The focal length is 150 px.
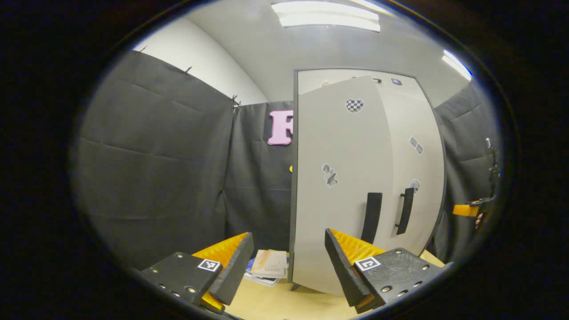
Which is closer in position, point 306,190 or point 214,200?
point 306,190

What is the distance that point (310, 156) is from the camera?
0.41 meters

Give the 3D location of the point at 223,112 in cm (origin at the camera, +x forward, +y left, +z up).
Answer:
(108.0, 52.5, 48.3)

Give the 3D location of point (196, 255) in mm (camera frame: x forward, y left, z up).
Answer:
(71, 70, -84)

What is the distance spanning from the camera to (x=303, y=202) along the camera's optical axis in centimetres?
39.9

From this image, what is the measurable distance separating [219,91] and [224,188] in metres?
0.94

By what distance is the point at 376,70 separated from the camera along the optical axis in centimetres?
36.8

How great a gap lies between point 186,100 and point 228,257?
3.475 ft

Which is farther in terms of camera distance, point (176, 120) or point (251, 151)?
point (251, 151)

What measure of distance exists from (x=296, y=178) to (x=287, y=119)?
0.79 m

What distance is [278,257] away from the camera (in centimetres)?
69.5

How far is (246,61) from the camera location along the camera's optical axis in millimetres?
1529

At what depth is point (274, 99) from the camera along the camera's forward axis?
265.0 centimetres

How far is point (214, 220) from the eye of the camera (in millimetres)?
849

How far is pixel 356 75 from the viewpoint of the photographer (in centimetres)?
40.8

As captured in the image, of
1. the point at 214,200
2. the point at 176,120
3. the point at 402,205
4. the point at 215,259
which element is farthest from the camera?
the point at 214,200

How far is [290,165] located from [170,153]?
80.4 cm

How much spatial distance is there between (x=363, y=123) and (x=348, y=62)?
2.06m

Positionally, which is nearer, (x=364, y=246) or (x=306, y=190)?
(x=364, y=246)

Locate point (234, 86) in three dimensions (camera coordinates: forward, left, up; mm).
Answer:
(1514, 641, 1107)

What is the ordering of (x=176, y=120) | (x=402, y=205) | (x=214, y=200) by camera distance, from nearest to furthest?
(x=402, y=205) → (x=176, y=120) → (x=214, y=200)

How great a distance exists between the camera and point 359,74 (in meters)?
0.40

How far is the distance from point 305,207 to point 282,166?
62.7 centimetres
